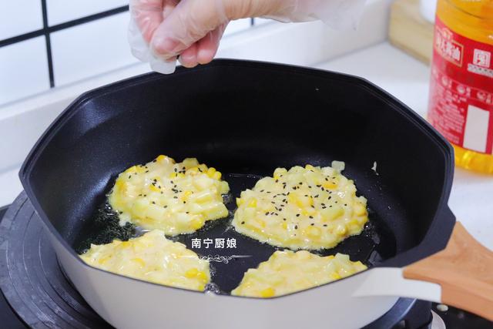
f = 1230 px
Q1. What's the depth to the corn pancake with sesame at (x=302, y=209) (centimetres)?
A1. Approximately 78.4 centimeters

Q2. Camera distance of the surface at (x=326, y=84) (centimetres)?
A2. Approximately 80.5 centimeters

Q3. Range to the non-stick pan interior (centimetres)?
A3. Approximately 83.7 centimeters

